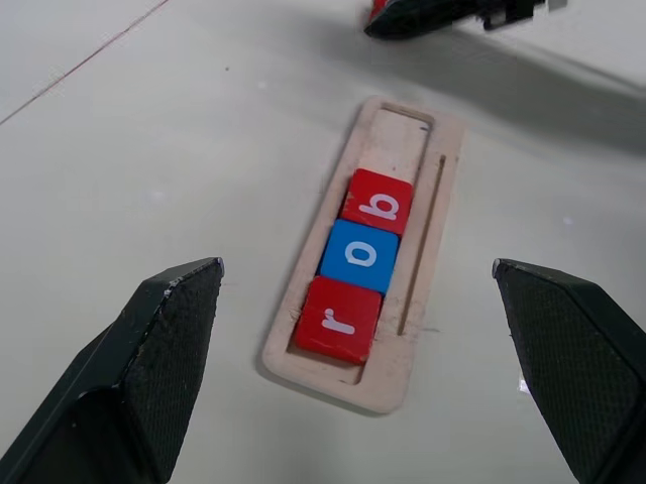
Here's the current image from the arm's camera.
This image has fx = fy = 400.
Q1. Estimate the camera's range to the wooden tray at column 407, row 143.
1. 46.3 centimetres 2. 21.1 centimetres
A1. 2

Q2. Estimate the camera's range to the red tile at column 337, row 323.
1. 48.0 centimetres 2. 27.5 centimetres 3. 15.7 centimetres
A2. 3

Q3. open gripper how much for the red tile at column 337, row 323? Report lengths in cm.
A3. 2.9 centimetres

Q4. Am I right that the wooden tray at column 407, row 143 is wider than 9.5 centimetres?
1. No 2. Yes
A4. 1

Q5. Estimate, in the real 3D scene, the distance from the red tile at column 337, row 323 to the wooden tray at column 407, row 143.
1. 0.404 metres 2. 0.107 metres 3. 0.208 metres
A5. 2

